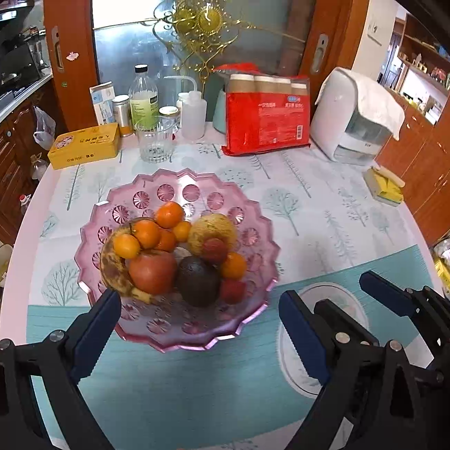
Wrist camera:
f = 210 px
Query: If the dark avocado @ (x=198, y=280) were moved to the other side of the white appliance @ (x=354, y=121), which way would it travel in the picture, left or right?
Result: Right
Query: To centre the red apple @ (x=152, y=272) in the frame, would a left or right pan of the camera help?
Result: Left
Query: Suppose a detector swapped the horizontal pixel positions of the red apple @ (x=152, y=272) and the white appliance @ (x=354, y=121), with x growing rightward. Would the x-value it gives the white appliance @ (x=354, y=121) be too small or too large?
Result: Too small
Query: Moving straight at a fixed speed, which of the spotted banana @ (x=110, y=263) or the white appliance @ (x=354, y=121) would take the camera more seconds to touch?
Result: The white appliance
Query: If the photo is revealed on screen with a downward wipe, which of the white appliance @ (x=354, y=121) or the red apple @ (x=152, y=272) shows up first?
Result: The white appliance
